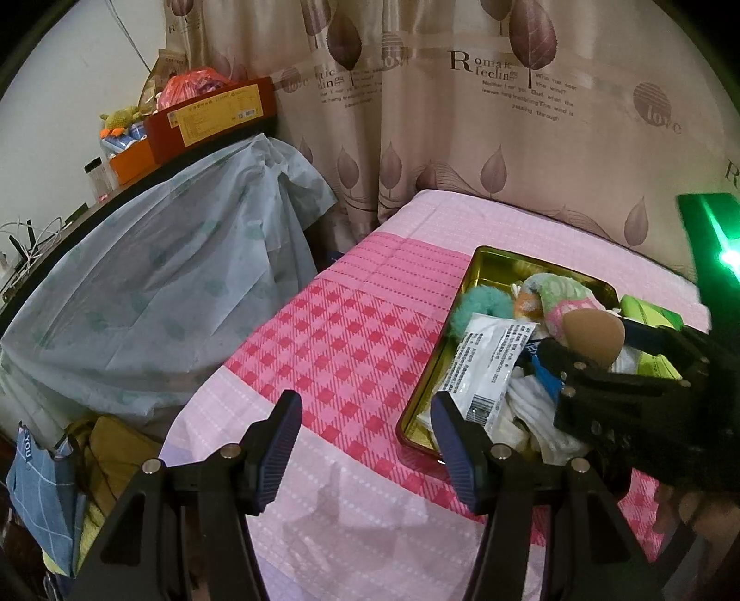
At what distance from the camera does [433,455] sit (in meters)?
0.154

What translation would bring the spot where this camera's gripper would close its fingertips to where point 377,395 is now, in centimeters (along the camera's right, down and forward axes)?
(1.1, 3.1, 10.7)

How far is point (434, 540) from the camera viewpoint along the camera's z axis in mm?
147

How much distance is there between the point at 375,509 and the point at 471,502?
0.137 metres

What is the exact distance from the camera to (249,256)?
2.142 ft

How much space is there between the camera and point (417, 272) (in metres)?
0.350

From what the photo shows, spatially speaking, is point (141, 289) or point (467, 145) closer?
point (467, 145)

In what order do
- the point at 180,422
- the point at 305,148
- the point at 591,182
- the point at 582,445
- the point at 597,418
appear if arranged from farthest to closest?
the point at 305,148 > the point at 591,182 > the point at 180,422 > the point at 582,445 > the point at 597,418

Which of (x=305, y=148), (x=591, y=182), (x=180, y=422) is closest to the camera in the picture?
(x=180, y=422)

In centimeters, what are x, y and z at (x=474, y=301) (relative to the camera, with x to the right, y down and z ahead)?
(10.5, -1.6, 25.9)

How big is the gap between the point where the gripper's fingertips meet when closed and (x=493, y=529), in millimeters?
91

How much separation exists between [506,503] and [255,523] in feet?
0.648

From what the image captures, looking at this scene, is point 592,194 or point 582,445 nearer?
point 582,445

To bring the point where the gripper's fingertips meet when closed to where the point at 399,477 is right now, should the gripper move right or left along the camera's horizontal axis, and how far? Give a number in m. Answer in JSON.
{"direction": "right", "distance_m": 0.026}

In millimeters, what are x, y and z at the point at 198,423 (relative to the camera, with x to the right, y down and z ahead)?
(-164, 104, 231)

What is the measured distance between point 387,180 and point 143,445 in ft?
2.551

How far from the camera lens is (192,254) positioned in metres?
0.574

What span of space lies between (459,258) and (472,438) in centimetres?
31.9

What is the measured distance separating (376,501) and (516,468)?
0.146 m

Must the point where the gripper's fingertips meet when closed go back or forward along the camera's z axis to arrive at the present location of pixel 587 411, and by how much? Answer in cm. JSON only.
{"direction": "back", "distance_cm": 3.8}

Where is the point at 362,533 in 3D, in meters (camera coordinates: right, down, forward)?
(-0.002, 0.151, 0.157)

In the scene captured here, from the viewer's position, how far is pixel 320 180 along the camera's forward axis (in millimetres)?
714

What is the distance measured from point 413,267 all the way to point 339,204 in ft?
1.592

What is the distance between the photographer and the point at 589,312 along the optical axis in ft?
0.523

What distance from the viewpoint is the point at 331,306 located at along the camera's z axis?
0.322 metres

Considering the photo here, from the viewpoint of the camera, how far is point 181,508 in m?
0.058

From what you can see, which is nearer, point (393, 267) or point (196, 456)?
point (196, 456)
